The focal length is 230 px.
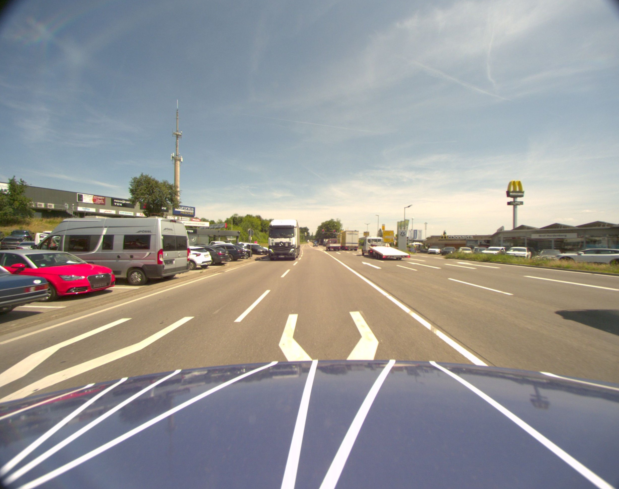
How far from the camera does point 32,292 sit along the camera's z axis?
17.0 ft

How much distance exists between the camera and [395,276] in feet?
34.0

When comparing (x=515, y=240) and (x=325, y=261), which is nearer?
(x=325, y=261)

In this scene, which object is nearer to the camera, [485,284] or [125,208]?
[485,284]

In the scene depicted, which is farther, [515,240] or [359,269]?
[515,240]

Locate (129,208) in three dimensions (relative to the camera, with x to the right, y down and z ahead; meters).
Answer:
(-49.75, -10.02, 64.92)

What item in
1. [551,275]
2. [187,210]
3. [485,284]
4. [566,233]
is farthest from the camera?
[187,210]

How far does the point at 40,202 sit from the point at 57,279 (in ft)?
228

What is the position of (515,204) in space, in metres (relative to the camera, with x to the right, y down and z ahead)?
(37.76, -7.31, 40.87)

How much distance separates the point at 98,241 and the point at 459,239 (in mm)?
57328

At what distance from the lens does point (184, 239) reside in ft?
34.9

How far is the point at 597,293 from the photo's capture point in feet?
21.8

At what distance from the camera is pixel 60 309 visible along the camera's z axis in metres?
6.39

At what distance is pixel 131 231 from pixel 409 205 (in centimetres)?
4032

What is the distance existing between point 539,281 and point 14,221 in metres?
72.7

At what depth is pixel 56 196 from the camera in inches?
2126

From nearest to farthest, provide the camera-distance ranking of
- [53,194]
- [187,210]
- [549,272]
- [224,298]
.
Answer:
[224,298], [549,272], [53,194], [187,210]

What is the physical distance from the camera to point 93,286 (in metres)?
7.07

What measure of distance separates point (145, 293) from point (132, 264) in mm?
1901

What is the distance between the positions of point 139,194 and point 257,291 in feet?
177

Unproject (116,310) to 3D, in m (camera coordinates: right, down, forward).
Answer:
(-5.07, 1.75, 6.13)

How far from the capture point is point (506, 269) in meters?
12.7

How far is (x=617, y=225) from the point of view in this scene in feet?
67.1
